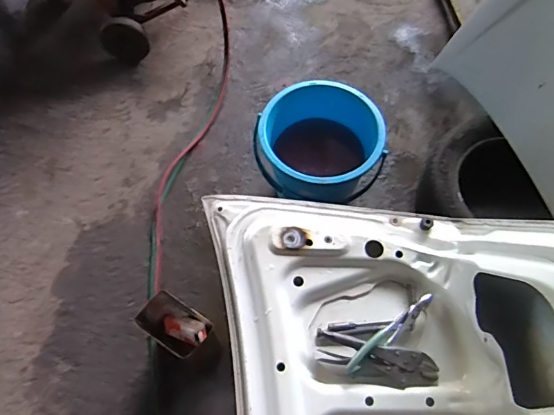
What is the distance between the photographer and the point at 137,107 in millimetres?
1685

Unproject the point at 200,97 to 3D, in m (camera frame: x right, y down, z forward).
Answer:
(-0.296, -0.427, 1.743)

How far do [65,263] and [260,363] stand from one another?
903 mm

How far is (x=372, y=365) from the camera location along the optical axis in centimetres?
76.4

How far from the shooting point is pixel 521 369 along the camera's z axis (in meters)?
0.703

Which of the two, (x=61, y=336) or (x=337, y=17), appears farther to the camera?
(x=337, y=17)

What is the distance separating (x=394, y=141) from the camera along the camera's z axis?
1.638 meters

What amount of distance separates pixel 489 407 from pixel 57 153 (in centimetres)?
150.0

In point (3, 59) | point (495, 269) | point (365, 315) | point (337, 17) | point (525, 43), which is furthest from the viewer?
point (3, 59)

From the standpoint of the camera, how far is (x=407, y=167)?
158.7 cm

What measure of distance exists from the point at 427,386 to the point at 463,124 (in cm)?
100.1

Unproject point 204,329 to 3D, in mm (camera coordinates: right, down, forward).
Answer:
(-188, 317, 1169)

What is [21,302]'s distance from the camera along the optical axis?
134.9 centimetres

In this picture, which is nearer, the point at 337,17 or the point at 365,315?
the point at 365,315

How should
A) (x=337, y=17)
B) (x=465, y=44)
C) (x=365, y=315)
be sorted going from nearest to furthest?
(x=365, y=315), (x=465, y=44), (x=337, y=17)

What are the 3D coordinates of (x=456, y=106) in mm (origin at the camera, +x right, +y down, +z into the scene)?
(665, -374, 1674)

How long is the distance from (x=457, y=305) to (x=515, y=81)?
1048mm

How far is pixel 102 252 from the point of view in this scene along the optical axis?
141.7 cm

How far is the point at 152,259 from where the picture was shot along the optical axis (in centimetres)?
139.4

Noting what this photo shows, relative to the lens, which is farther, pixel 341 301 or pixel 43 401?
pixel 43 401

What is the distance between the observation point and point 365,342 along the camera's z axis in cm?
75.1

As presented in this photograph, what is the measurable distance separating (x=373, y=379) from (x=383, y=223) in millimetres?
289

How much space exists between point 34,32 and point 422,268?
1.788 m
